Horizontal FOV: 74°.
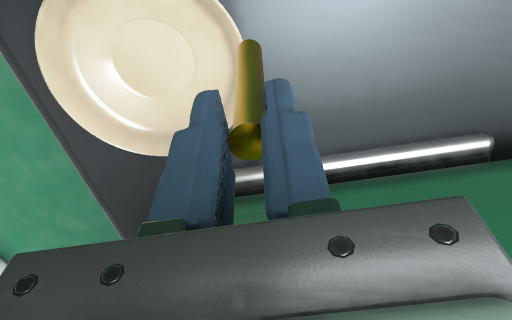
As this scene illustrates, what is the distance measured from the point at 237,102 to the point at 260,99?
1.1cm

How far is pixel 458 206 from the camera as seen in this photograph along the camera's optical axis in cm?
6.4

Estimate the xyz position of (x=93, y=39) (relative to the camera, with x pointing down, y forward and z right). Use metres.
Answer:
(-0.101, 0.287, -0.137)

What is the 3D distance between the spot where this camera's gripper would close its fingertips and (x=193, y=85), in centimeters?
18.1

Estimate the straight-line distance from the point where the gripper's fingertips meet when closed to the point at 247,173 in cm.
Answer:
22.8

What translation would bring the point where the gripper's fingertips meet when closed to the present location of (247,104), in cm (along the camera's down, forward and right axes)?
(-0.4, 0.3, 0.0)

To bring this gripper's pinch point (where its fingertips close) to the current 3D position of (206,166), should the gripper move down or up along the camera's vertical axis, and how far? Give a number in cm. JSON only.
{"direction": "down", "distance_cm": 2.3}

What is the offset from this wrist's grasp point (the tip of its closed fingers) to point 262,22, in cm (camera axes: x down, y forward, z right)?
(-9.7, 14.0, 0.9)

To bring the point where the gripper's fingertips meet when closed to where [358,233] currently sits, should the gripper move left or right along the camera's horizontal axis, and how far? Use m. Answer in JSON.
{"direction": "right", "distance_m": 0.023}

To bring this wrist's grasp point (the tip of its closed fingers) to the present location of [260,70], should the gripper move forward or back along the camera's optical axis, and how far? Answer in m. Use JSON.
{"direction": "forward", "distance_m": 0.037}

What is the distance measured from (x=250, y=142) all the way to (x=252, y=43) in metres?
0.097

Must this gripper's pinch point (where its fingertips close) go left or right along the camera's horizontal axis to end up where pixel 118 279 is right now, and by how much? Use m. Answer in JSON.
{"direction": "left", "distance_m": 0.022}

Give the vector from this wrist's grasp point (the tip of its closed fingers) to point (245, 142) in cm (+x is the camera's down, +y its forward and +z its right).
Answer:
(1.4, -0.9, 0.0)

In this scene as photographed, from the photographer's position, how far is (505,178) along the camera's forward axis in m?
0.308

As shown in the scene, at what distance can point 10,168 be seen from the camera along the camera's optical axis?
20.15 inches

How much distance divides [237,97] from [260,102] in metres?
0.013

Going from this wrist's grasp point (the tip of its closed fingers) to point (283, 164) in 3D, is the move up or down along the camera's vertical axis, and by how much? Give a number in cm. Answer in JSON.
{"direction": "down", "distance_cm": 2.2}

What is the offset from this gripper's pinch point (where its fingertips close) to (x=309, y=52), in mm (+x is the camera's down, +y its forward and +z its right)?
(-76, 157, 52)

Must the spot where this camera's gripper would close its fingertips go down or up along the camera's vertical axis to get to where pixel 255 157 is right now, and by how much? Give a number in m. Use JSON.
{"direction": "down", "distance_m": 0.020}

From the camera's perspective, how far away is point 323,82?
12.91 inches
